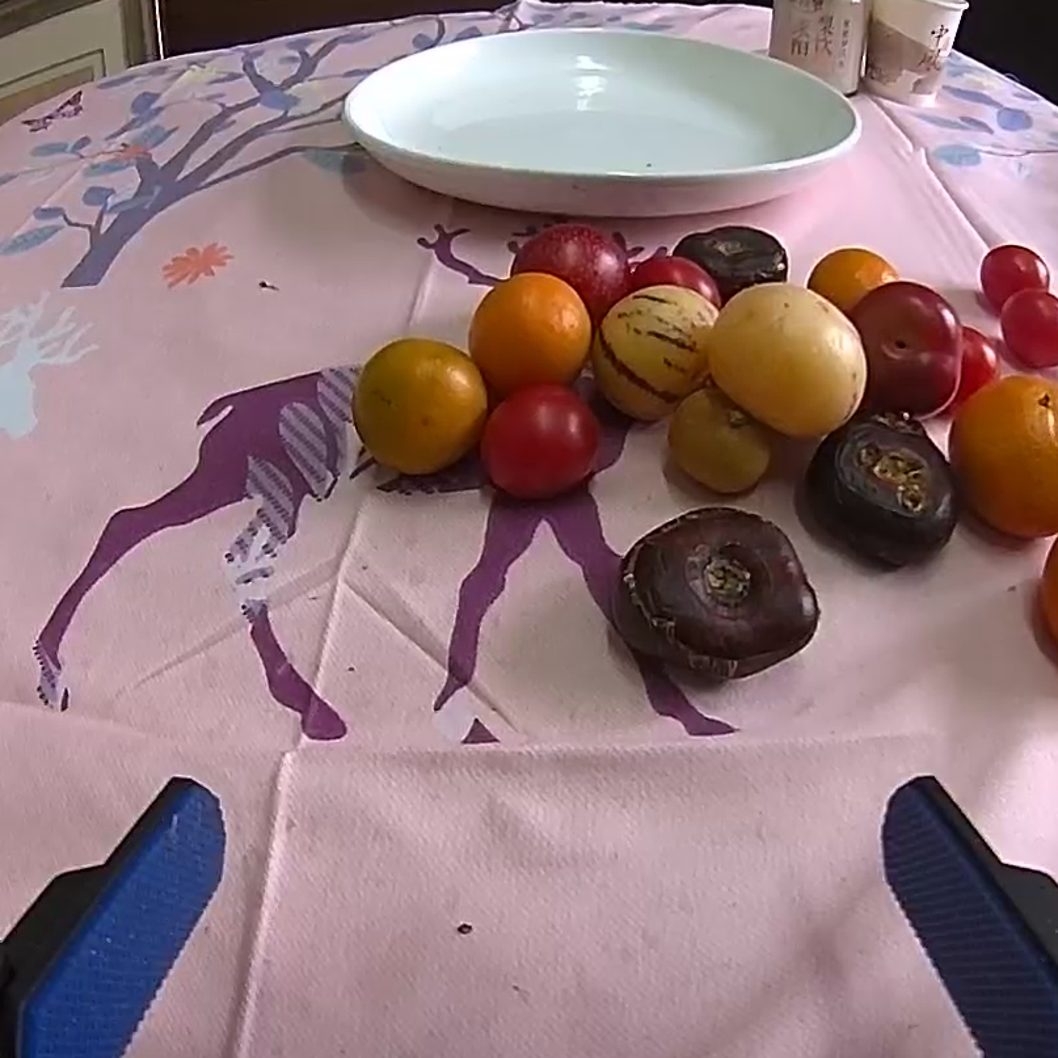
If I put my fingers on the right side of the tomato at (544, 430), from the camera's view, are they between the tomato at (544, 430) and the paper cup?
Yes

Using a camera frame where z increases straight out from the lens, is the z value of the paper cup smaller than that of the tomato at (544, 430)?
No

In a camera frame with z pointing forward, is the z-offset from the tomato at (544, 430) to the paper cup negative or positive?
Positive

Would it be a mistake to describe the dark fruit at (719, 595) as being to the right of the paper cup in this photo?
Yes

